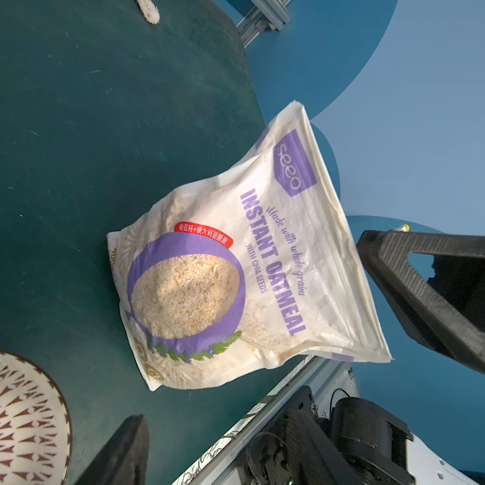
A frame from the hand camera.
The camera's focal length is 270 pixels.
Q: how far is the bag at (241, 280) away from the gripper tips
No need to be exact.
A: 97 mm.
